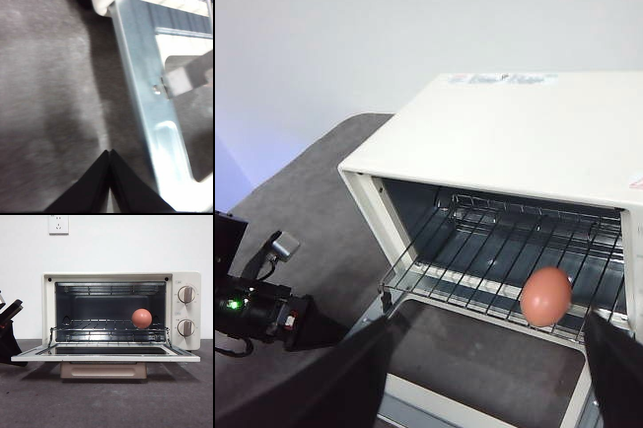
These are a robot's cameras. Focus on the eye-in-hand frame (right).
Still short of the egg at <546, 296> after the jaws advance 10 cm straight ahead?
Yes
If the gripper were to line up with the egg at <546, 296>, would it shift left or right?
right
